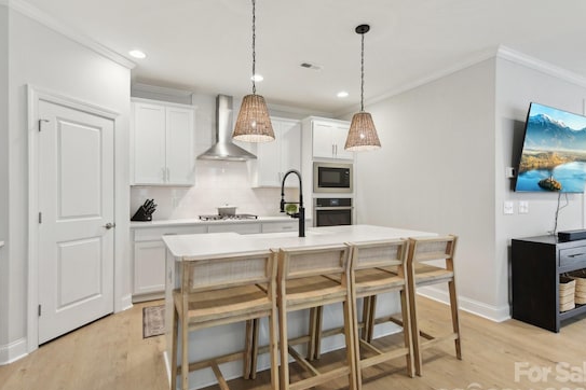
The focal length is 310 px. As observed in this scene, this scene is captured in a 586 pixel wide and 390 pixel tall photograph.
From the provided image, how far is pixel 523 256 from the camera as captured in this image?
10.2ft

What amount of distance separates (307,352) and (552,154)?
329 cm

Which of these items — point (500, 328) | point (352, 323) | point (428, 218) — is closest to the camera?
point (352, 323)

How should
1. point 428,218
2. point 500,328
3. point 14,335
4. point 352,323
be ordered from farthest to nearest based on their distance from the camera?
1. point 428,218
2. point 500,328
3. point 14,335
4. point 352,323

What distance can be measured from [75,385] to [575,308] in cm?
429

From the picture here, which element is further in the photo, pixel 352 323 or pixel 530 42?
pixel 530 42

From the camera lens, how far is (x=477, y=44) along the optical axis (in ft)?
9.91

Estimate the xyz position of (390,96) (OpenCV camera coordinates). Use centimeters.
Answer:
(131, -134, 433)

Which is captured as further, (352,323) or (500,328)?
(500,328)

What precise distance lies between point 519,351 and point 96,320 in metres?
3.71

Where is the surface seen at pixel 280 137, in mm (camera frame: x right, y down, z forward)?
(-202, -859, 4665)

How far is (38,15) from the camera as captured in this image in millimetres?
2357

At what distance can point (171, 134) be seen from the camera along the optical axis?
3865 millimetres

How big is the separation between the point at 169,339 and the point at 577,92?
5.13 metres

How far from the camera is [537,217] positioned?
3.51m

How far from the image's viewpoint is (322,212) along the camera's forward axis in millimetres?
4583

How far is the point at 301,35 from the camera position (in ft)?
9.10

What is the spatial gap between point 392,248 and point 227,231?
7.64ft

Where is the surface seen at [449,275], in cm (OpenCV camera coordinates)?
(114, 59, 236)

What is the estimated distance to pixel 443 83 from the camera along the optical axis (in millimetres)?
3626

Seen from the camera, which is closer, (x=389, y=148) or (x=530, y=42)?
(x=530, y=42)

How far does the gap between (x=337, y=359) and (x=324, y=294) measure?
0.81 m

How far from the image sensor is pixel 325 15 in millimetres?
2475
